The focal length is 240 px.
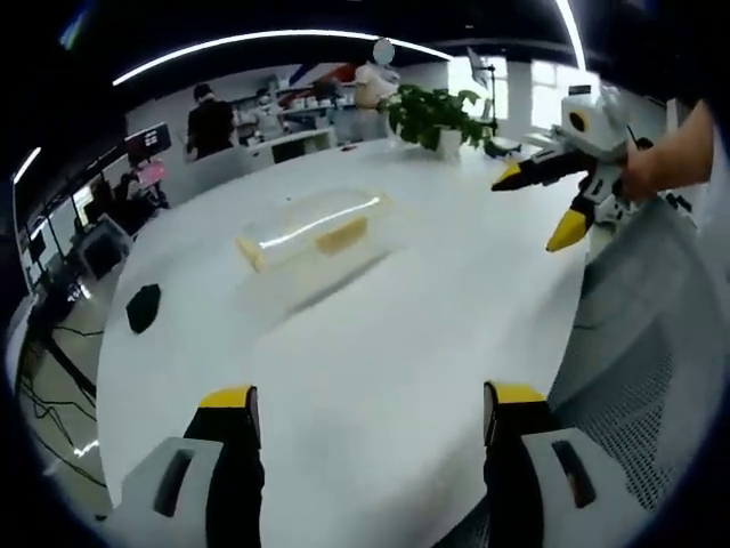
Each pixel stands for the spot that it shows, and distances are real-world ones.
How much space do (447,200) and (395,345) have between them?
357 mm

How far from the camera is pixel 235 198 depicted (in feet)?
2.125

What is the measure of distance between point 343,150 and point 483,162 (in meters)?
0.645

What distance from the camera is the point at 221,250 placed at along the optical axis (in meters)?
0.381

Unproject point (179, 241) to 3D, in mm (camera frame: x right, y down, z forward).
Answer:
(-468, -81, 451)

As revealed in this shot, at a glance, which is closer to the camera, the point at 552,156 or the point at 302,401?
the point at 302,401

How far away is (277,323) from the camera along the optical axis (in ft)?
0.788

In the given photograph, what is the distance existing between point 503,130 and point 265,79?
17.522 ft

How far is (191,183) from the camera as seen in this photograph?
0.804m

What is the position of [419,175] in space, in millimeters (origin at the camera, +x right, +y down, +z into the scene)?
(130, -271, 614)

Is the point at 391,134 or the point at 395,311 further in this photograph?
the point at 391,134

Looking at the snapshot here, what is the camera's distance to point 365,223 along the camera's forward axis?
0.842 feet

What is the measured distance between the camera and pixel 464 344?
0.669 feet

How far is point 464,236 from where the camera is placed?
0.347m

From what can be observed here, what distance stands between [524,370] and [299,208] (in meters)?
0.302

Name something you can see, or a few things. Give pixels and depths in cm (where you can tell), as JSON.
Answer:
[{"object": "clear plastic food container", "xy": [314, 234]}, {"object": "round white table", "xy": [378, 354], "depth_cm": 20.6}, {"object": "potted plant", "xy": [439, 113], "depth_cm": 65.1}]

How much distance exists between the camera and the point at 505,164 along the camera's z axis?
742 mm

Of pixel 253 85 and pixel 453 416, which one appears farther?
pixel 253 85
